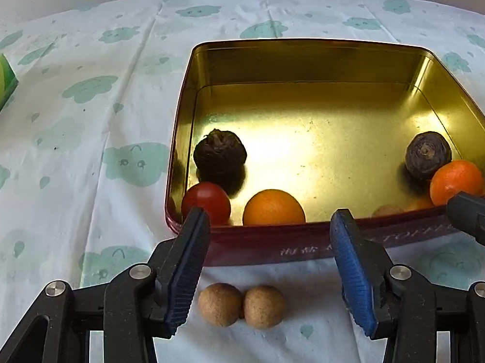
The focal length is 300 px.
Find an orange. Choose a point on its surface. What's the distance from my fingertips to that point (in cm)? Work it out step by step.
Where the fingertips would meet: at (269, 214), depth ≈ 13.1 cm
Orange: at (268, 206), depth ≈ 16.3 cm
Ahead = object depth − fingertip depth = 16.3 − 13.1 = 3.2 cm
Right of the fingertips ≈ 0.0 cm
Down from the fingertips ≈ 0.3 cm
Straight-line distance = √(ahead² + right² + down²) = √(3.2² + 0.0² + 0.3²) = 3.2 cm
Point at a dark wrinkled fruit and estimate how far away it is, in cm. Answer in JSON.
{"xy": [430, 151], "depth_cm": 20.6}
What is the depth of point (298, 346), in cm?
13.6
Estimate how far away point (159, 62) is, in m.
0.32
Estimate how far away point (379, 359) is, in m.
0.13
